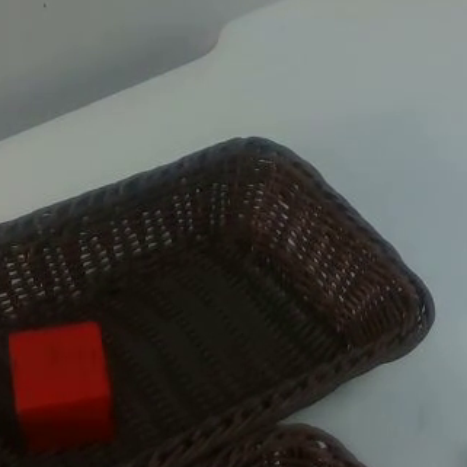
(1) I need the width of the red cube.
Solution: 4.9 cm
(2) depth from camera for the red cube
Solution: 47.6 cm
